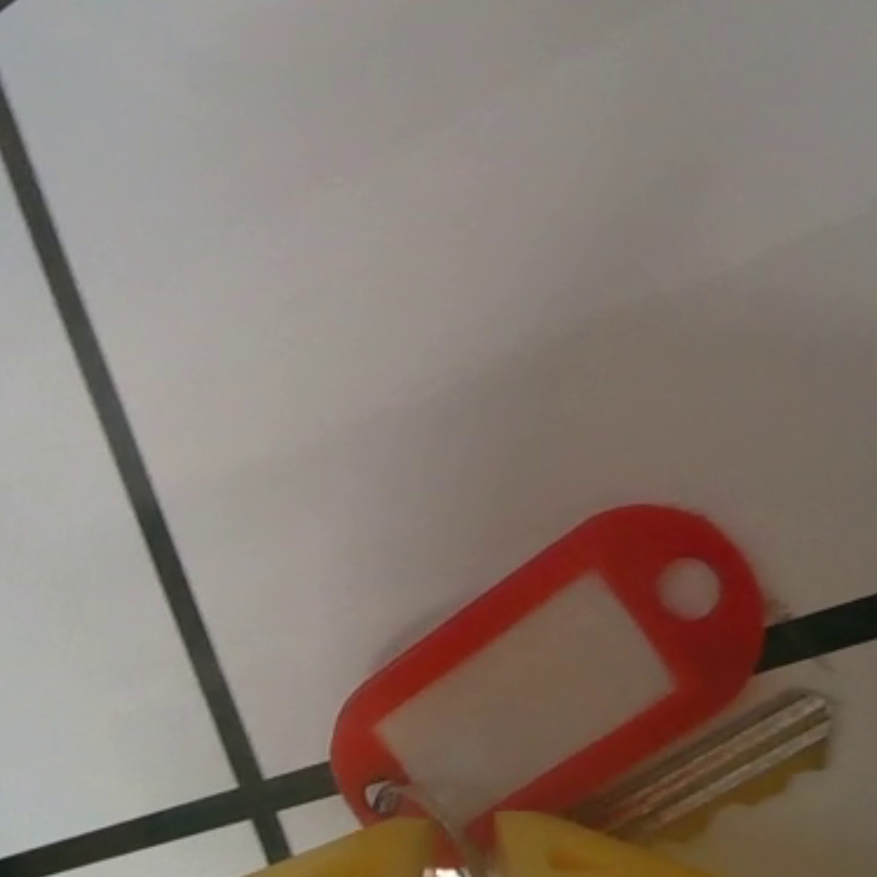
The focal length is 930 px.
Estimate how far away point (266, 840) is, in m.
0.11
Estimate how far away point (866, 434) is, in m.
0.08
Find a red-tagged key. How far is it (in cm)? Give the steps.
Location: (620, 638)
Opposite edges: (357, 812), (741, 556)
Apparent span = √((741 - 357)² + (812 - 556)²) = 462 px
True span ≈ 5.0 cm
Depth = focal length · true span / apparent span = 930 · 5.0 / 462 = 10.1 cm
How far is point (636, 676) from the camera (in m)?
0.09
